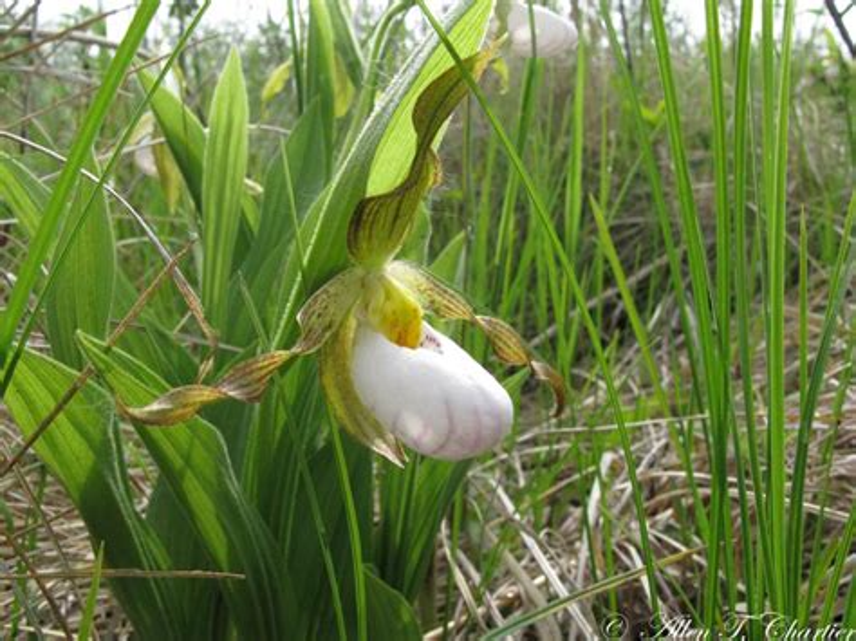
Camera distance of the white slipper-shaped pouch at pixel column 430, row 394 (centimetres)?
=> Looks like 18.9 cm.
From this vantage point, how far off is the green arching sepal (centimetres)?
=> Maybe 18.9 cm.
Report the longest visible dimension of the white slipper-shaped pouch at pixel column 430, row 394. (Unit: centimetres)
=> I'd say 2.2 cm.
